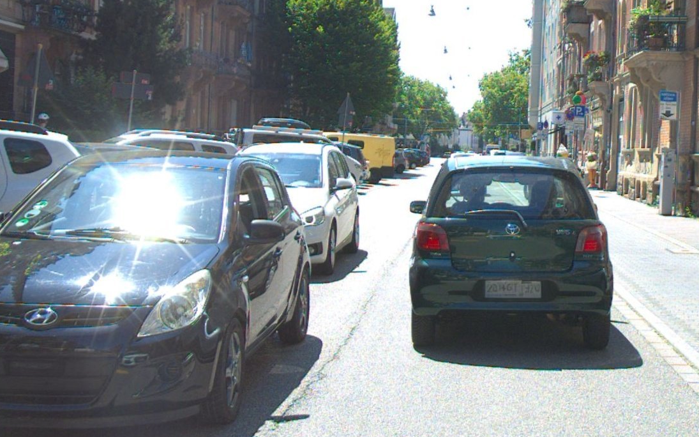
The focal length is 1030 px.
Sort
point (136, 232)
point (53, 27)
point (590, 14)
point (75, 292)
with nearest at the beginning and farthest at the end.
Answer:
point (75, 292)
point (136, 232)
point (53, 27)
point (590, 14)

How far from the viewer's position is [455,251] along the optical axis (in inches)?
305

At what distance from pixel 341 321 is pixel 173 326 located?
3835 millimetres

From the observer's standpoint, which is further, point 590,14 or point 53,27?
point 590,14

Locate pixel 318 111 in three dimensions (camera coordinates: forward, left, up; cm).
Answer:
(6593, 199, 649)

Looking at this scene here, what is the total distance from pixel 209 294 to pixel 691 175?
23176 mm

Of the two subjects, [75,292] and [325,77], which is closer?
[75,292]

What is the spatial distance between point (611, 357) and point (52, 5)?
92.8 feet

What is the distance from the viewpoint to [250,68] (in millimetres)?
59607

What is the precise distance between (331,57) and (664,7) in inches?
1489

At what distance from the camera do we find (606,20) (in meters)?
45.8

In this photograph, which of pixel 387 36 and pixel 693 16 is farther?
pixel 387 36

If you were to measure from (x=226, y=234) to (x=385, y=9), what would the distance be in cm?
7036

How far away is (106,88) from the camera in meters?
32.6

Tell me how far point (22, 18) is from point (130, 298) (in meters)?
29.0

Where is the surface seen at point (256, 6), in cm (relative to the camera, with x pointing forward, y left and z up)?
(6603, 593, 1283)

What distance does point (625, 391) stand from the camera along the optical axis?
6763 mm

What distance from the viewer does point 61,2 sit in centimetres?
3266

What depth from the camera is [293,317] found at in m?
8.48

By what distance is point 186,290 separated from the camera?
5.90m

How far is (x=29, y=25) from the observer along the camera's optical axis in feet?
109

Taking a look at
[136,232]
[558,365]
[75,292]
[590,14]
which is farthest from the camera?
[590,14]

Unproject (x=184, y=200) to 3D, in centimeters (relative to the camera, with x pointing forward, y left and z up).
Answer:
(896, 139, 15)
